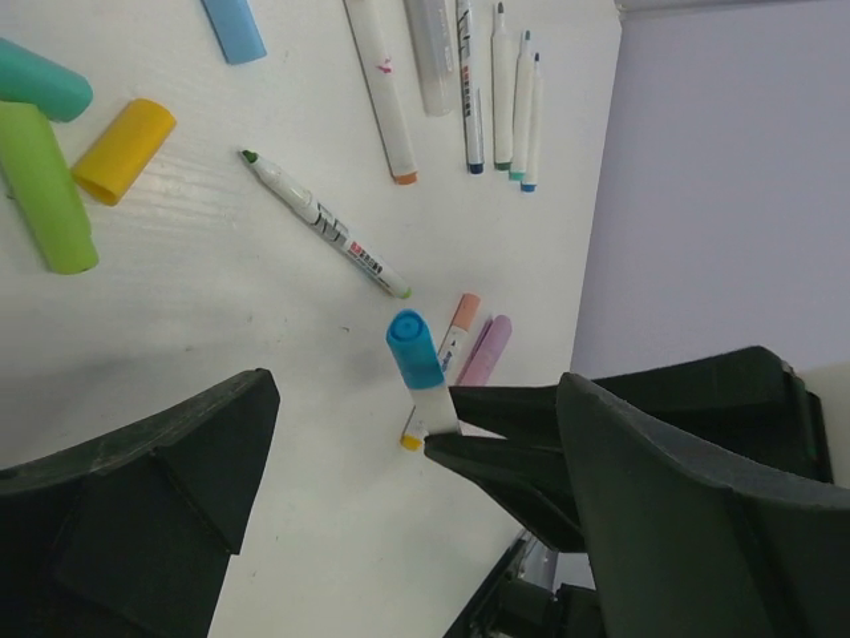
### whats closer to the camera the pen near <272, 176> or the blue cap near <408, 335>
blue cap

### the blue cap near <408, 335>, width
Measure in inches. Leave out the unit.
0.5

